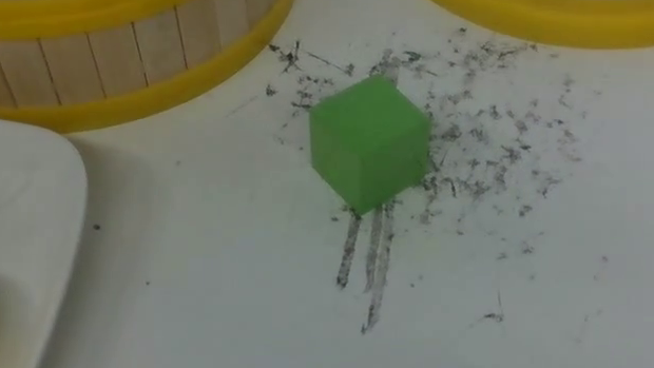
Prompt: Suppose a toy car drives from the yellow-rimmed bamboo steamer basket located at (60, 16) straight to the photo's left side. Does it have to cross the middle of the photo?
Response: No.

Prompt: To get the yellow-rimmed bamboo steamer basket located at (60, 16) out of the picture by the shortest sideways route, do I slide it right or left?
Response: Left.

